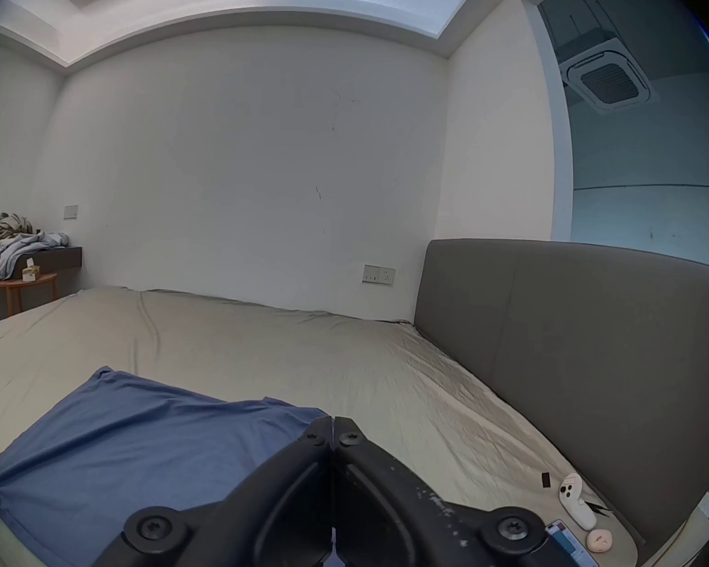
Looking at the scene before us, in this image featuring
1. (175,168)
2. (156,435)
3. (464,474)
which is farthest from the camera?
(175,168)

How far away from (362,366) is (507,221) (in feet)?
2.475

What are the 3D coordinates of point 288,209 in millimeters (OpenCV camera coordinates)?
(-345, -396, 1315)

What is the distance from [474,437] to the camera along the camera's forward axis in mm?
496

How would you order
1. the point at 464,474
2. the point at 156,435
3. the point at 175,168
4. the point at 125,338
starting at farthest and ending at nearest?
the point at 175,168
the point at 125,338
the point at 464,474
the point at 156,435

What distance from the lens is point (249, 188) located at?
1.265m

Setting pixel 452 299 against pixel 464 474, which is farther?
pixel 452 299

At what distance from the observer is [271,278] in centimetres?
135.2

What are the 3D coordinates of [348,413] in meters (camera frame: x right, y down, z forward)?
(-0.011, 0.301, 0.549)

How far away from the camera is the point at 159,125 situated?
109.9 cm

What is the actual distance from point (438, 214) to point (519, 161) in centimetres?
65.9

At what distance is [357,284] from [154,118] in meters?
1.680

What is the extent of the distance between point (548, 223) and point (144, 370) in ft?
4.071

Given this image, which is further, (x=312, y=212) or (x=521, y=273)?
(x=312, y=212)

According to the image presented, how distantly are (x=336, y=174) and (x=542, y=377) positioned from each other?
128.4 cm

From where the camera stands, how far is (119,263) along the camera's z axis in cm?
117.1

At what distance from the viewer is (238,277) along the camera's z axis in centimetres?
132.2

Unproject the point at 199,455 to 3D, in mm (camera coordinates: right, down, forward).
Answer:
(-262, 289, 320)

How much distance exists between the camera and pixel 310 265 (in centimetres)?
137.5

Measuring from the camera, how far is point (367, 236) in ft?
4.589

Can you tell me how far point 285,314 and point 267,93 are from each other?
1278 millimetres

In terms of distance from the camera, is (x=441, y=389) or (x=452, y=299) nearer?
(x=441, y=389)

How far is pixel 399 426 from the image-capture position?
20.82 inches
